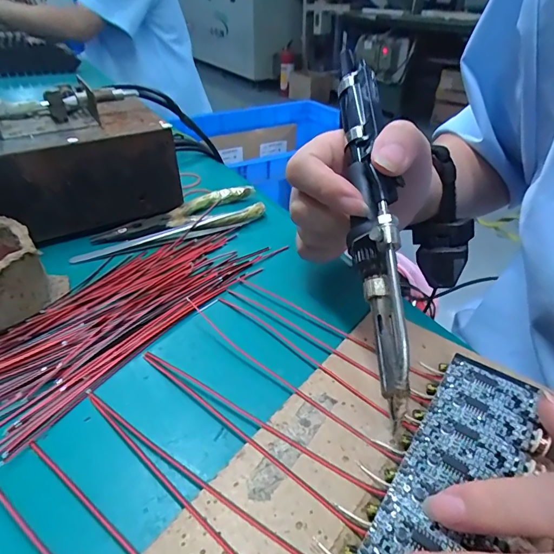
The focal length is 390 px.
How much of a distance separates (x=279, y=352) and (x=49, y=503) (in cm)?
11.3

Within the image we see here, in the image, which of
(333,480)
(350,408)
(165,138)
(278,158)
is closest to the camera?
(333,480)

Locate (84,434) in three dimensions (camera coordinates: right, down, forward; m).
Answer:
(-0.083, 0.068, 0.168)

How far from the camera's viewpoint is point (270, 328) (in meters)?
0.219

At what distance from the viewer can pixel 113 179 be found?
11.21 inches

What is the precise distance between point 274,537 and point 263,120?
1.271 m

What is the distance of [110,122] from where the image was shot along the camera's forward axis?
286 millimetres

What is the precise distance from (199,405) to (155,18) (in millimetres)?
1356

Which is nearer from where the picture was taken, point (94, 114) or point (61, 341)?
point (61, 341)

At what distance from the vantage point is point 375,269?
17.3cm

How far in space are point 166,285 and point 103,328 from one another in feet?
0.148

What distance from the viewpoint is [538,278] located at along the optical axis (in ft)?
0.724

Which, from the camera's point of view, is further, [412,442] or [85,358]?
[85,358]

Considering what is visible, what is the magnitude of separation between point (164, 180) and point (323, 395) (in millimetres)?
209

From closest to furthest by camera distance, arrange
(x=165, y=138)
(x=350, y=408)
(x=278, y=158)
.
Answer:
(x=350, y=408), (x=165, y=138), (x=278, y=158)

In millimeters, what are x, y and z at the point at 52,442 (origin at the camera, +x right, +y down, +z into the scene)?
(-94, 69, 164)

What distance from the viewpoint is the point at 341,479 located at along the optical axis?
0.149 metres

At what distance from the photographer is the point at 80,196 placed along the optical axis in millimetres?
278

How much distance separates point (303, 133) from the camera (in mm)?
1360

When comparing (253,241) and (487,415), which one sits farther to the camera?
(253,241)

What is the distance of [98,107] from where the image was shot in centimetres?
29.9

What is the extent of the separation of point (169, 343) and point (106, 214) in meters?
0.137

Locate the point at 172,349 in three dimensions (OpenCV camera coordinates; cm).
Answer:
(-5.5, 3.8, 20.6)
